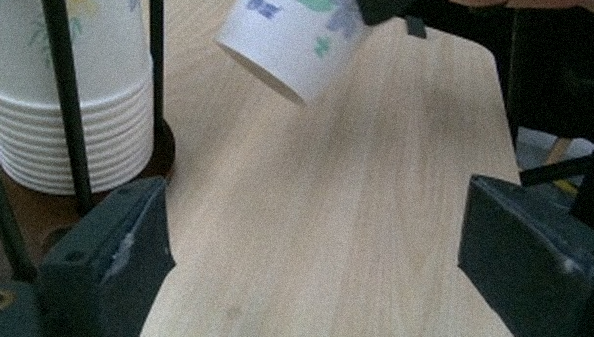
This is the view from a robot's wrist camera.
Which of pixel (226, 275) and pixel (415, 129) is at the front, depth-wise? pixel (226, 275)
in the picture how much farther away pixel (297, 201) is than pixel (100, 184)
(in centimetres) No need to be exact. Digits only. 5
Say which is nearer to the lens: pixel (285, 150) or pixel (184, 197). pixel (184, 197)
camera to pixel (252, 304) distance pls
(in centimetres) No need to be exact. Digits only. 19
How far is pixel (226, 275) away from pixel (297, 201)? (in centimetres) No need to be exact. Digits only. 6
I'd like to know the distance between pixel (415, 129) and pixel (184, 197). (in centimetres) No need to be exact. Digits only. 19
